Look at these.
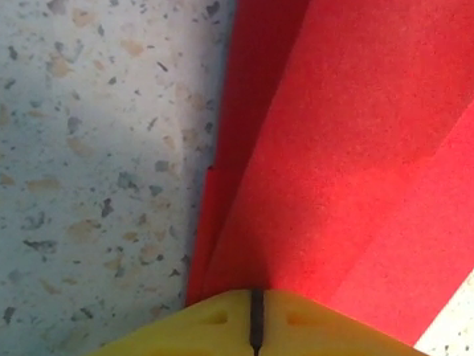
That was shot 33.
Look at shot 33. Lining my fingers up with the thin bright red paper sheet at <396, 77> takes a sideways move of 21 mm to the right.
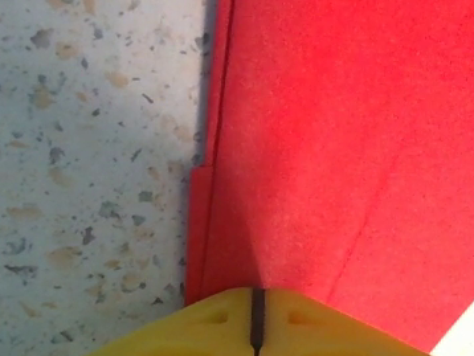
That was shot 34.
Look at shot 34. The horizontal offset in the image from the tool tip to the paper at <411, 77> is 29 mm to the right.
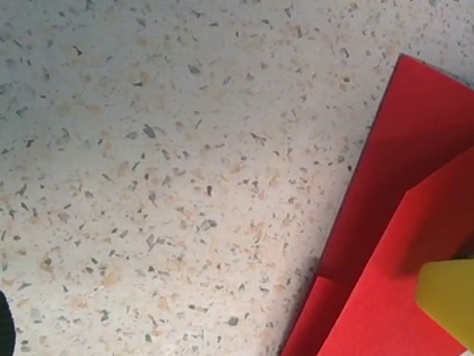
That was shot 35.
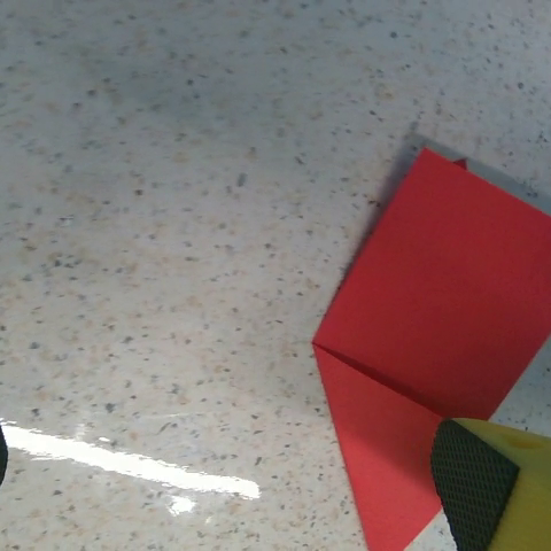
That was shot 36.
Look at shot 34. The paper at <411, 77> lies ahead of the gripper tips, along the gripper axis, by 24 mm.
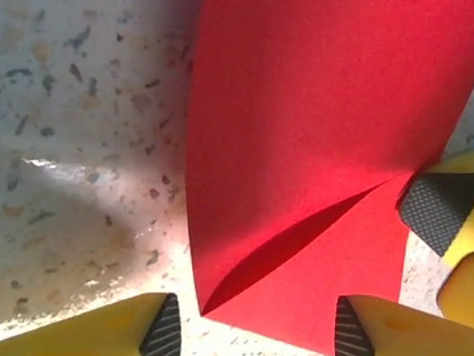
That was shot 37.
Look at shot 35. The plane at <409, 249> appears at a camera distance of 197 mm.
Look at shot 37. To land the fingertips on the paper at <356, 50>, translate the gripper 19 mm to the right, 41 mm up and 29 mm forward.
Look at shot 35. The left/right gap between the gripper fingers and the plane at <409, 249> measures 58 mm to the right.
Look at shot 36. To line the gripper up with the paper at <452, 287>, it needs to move 105 mm to the right.
